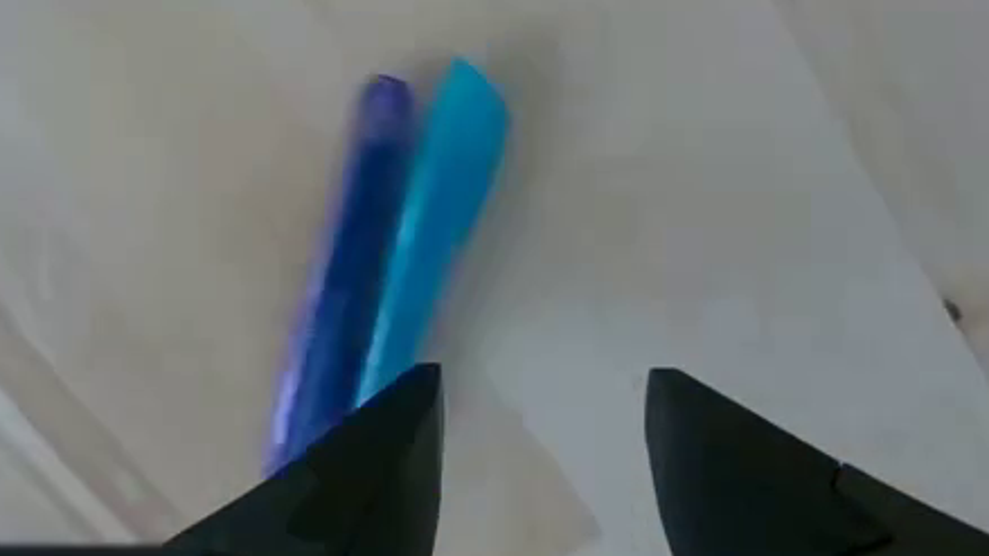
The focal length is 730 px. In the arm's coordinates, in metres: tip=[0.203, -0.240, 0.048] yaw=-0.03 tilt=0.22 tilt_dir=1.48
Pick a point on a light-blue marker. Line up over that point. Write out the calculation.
Light-blue marker: pixel (438, 205)
Spot straight below the gripper: (535, 340)
Error right in the picture ~ -0.020 m
Error up in the picture ~ 0.029 m
Picture right, in the arm's axes = (cos(yaw), sin(yaw)) = (cos(-0.03), sin(-0.03)) = (1.000, -0.030)
Picture up, in the arm's axes = (-sin(yaw), cos(yaw)) = (0.030, 1.000)
Move = error right * picture right + error up * picture up = -0.020 * (1.000, -0.030) + 0.029 * (0.030, 1.000) = (-0.019, 0.030) m
Target = tip + move = (0.203, -0.240) + (-0.019, 0.030) = (0.184, -0.210) m
Distance to move = sqrt((-0.019)**2 + 0.030**2) = 0.036 m
Lined up already (within 0.02 m)? 0.036 >= 0.02, so no
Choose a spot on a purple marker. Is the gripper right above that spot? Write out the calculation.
Purple marker: pixel (341, 239)
Spot straight below the gripper: (535, 340)
Error right in the picture ~ -0.040 m
Error up in the picture ~ 0.023 m
Picture right, in the arm's axes = (cos(yaw), sin(yaw)) = (cos(-0.03), sin(-0.03)) = (1.000, -0.030)
Picture up, in the arm's axes = (-sin(yaw), cos(yaw)) = (0.030, 1.000)
Move = error right * picture right + error up * picture up = -0.040 * (1.000, -0.030) + 0.023 * (0.030, 1.000) = (-0.039, 0.024) m
Target = tip + move = (0.203, -0.240) + (-0.039, 0.024) = (0.164, -0.216) m
Distance to move = sqrt((-0.039)**2 + 0.024**2) = 0.046 m
Lined up (within 0.02 m)? 0.046 >= 0.02, so no
